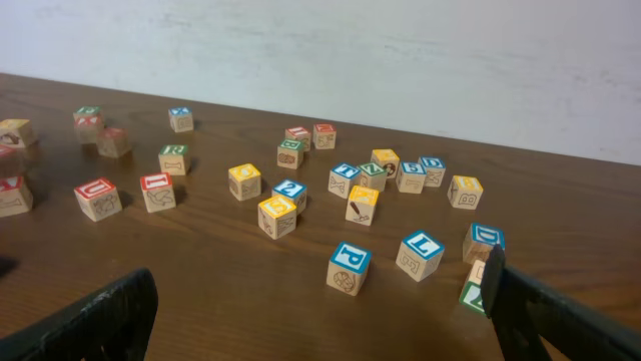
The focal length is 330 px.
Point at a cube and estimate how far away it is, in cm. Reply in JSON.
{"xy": [351, 259], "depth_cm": 28.7}
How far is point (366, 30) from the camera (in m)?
0.53
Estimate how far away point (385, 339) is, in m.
0.26
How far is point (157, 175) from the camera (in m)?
0.36
